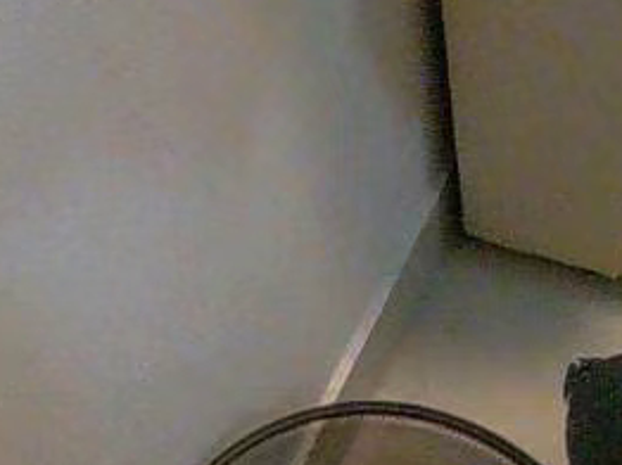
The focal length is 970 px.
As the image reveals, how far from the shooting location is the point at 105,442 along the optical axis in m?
0.425

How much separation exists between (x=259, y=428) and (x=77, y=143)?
0.251 m

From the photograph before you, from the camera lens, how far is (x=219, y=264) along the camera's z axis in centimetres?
47.2

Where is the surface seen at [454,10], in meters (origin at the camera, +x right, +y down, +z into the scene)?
(0.085, -0.133, 0.611)

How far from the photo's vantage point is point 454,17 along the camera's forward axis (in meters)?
0.615

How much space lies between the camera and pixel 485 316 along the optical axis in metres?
0.795

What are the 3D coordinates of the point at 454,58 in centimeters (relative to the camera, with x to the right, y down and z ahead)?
(9.1, -11.1, 65.1)

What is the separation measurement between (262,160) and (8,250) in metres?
0.176

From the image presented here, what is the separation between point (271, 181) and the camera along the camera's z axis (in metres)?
0.493

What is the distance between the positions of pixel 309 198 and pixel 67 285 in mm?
198

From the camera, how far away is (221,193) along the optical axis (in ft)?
1.492

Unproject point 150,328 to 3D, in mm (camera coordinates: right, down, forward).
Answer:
(-73, 44, 432)

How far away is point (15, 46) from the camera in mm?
303

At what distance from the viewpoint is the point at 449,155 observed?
0.756 m

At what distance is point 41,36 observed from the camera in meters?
0.312

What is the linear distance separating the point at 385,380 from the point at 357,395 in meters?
0.061
